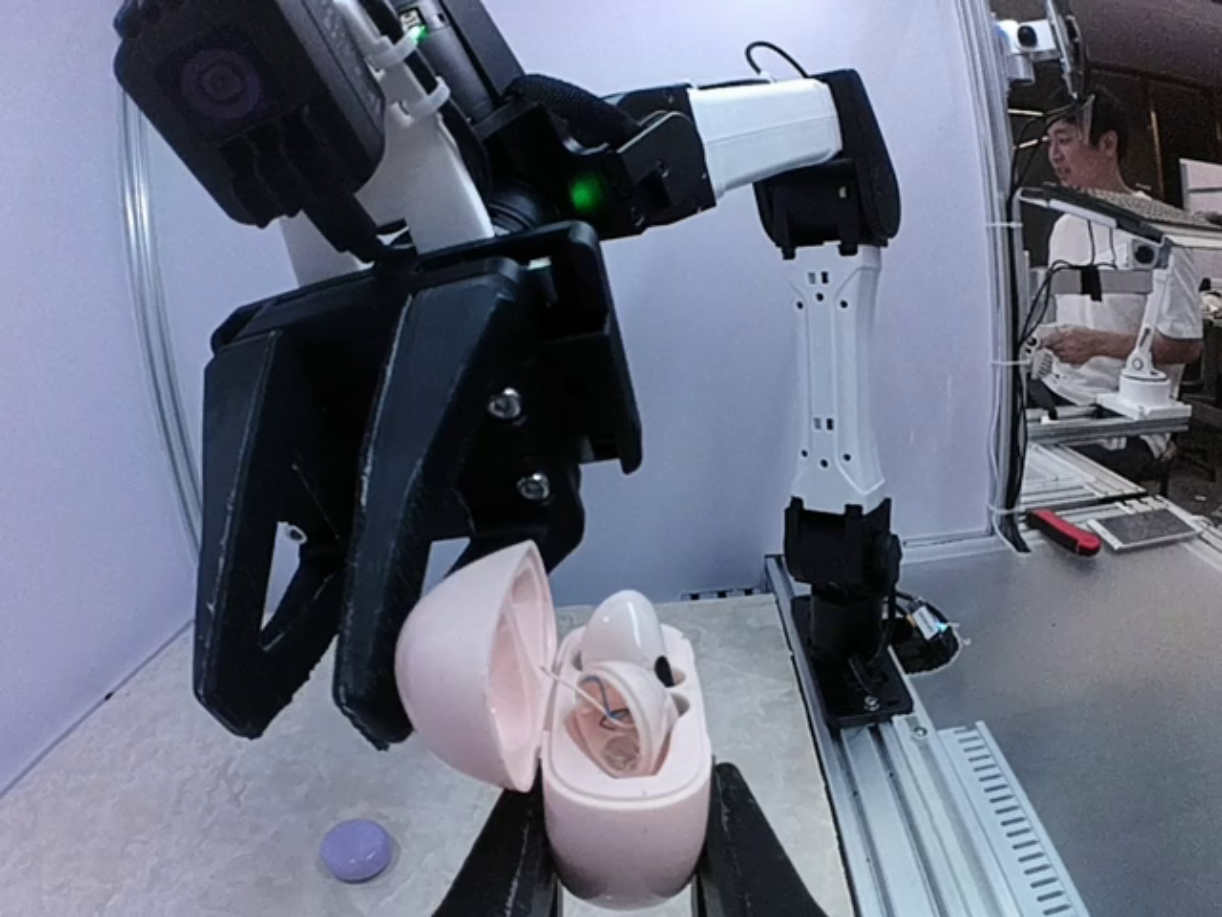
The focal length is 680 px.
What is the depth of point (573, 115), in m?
0.22
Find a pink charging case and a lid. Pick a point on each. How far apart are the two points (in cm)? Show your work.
Pink charging case: pixel (625, 835), depth ≈ 6.8 cm
Lid: pixel (478, 640), depth ≈ 7.7 cm
Difference in the image plane ≈ 2.7 cm
Depth difference = 7.7 − 6.8 = 0.9 cm
Straight-line distance = √(difference in the image plane² + depth difference²) = √(2.7² + 0.9²) = 2.8 cm
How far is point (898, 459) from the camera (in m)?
0.72
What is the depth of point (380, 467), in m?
0.10
